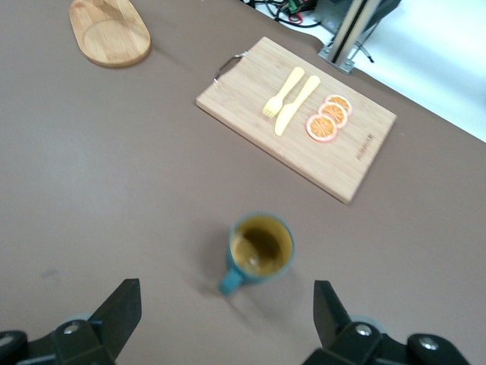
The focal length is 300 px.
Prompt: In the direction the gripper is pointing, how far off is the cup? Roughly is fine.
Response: Estimated 0.26 meters.

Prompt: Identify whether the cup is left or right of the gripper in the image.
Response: Right, that's it.

